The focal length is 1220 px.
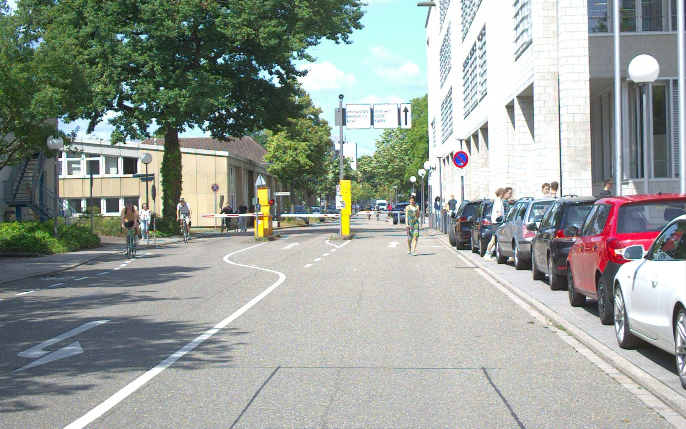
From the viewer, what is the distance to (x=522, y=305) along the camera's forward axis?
18.3m

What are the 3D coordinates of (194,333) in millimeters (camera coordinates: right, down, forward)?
(-1762, 1470, 14709)

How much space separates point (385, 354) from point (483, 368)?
1296 mm

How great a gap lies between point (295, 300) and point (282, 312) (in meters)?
2.04

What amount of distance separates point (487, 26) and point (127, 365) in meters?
46.6

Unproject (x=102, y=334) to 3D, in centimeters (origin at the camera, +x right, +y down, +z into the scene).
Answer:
(-288, 149, 1480)

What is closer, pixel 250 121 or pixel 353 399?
pixel 353 399

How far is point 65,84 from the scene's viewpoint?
1623 inches

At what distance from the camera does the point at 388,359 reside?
12.1 metres

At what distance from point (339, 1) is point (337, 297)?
39490 mm

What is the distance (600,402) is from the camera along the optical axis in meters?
9.50

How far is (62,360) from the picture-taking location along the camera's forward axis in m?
12.3

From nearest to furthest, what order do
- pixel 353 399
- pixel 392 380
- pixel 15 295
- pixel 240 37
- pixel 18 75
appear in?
pixel 353 399
pixel 392 380
pixel 15 295
pixel 18 75
pixel 240 37

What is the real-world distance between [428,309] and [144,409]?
28.9ft

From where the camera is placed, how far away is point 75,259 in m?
36.2

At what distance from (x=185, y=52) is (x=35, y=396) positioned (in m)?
50.2

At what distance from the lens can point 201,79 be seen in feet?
186

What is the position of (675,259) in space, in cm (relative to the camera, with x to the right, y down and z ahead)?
(314, 46, 1147)

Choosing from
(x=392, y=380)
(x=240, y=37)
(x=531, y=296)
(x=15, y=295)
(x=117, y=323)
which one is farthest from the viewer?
(x=240, y=37)

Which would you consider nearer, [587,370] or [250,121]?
[587,370]

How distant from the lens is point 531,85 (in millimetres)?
39643

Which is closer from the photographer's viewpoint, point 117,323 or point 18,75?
point 117,323

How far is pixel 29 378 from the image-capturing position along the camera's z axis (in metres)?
11.1
